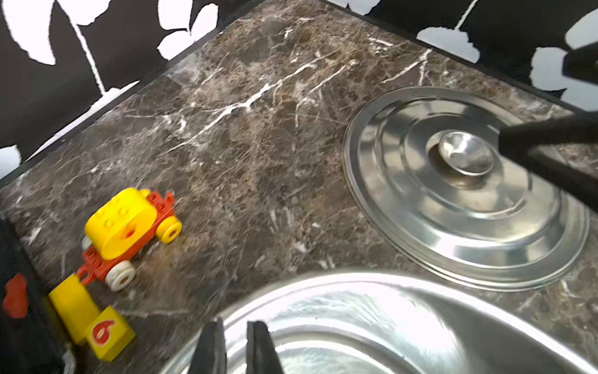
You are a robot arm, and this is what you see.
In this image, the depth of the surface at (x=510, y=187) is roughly 40.9 cm.
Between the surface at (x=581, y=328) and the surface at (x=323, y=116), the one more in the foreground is the surface at (x=581, y=328).
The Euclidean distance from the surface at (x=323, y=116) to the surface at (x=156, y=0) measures 29.8 cm.
